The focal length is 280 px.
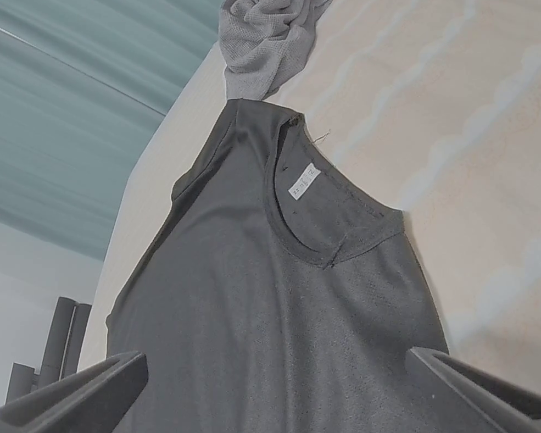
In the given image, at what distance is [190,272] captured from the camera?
34.7 cm

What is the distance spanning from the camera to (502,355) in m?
0.092

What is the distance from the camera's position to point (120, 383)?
0.244 ft

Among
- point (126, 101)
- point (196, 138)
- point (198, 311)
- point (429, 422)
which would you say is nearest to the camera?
point (429, 422)

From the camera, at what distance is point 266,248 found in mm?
246

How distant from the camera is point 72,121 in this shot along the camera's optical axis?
154.4 centimetres

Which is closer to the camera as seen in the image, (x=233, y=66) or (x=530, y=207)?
(x=530, y=207)

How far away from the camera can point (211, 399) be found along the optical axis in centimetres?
22.4

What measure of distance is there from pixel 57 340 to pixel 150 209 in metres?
2.050

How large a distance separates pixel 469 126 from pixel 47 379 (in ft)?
8.517

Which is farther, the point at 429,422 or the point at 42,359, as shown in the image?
the point at 42,359

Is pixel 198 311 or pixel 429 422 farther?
pixel 198 311

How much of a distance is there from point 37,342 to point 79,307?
18.47 inches

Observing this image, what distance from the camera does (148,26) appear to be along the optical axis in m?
1.260

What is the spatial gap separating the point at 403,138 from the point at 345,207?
6.2 centimetres

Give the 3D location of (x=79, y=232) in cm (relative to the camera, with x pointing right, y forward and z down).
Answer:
(-170.7, 226.2, 14.7)

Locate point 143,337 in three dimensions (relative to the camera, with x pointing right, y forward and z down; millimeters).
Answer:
(-194, 395, 185)

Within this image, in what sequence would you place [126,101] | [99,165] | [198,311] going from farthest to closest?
[99,165]
[126,101]
[198,311]

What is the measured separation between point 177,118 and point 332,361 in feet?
3.345

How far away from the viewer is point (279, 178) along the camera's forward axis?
10.78 inches

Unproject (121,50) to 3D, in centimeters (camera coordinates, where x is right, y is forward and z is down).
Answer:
(-82.0, 131.6, -90.9)

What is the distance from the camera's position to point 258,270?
0.244 metres

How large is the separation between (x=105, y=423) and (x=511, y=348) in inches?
5.91
